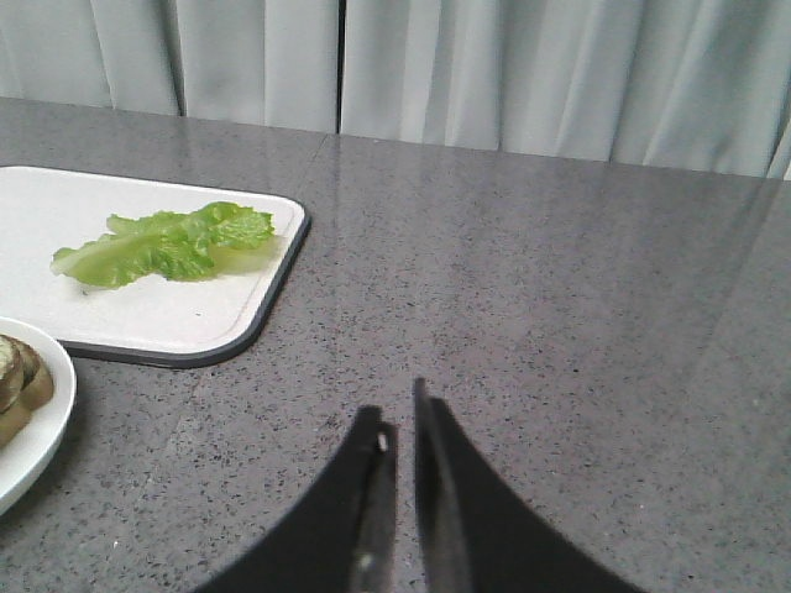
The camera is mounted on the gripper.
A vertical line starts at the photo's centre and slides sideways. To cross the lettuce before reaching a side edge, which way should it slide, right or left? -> left
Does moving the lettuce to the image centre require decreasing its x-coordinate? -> no
